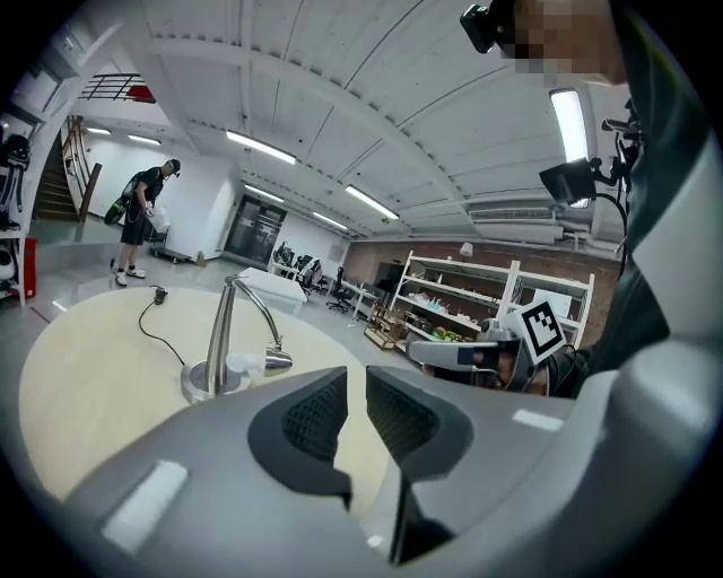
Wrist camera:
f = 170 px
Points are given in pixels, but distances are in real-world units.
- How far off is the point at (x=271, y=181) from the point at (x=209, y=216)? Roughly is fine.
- 7 ft
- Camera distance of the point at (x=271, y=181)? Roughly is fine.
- 14 ft
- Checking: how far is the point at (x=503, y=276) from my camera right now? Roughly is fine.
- 7 ft
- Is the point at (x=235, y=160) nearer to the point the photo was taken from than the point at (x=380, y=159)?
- Nope
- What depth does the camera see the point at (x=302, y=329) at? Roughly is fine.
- 3 ft
